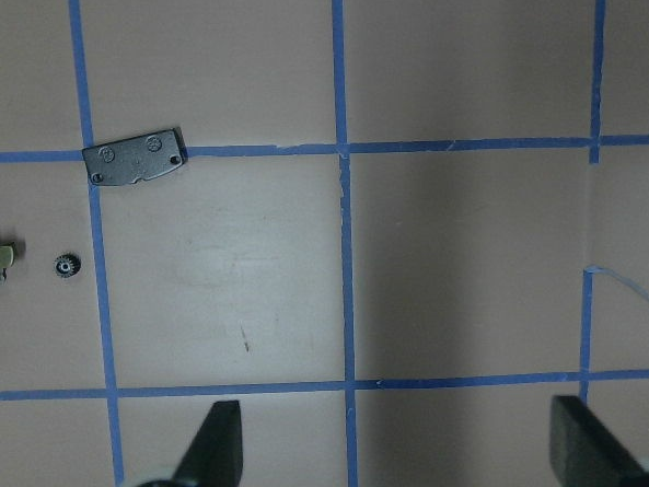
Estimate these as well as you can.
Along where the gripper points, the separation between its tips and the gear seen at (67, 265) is 32.6 centimeters.
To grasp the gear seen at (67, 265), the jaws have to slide left.
